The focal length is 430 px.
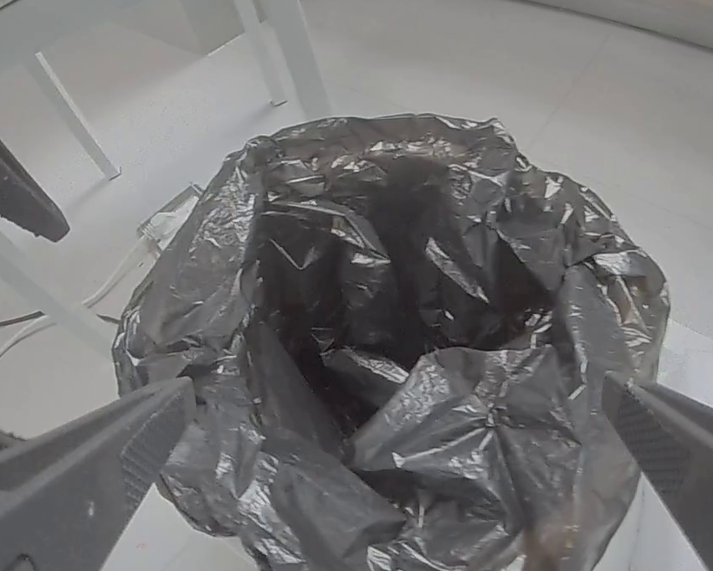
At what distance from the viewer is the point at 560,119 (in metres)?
0.574

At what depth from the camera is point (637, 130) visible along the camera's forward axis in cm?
53.0

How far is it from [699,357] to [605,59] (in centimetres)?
59.8

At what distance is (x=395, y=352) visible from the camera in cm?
28.5

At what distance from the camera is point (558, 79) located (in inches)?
24.54

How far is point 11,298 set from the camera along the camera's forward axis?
1.970 ft

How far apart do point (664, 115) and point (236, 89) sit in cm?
78.3

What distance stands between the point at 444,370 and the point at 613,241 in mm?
99

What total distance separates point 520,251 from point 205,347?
14.4 cm

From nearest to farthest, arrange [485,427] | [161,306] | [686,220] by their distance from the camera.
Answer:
[485,427] < [161,306] < [686,220]

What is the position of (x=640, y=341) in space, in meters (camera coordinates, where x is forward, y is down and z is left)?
(0.158, 0.028, -0.114)

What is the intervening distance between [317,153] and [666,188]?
483mm

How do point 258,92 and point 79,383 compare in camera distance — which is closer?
point 79,383

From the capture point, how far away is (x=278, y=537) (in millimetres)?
135

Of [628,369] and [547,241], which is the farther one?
[547,241]

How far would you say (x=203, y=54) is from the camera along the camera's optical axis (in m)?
0.898

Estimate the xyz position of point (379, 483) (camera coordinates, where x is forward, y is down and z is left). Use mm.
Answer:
(161, 74, -8)

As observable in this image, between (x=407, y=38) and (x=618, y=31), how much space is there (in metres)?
0.441

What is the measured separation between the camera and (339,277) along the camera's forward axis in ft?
0.864

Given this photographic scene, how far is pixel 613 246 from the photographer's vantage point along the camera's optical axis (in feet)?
0.599

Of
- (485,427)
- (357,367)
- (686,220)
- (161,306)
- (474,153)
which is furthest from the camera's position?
(686,220)

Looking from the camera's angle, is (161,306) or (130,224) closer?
(161,306)

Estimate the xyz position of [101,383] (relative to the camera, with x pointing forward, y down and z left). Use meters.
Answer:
(0.495, 0.131, 0.305)
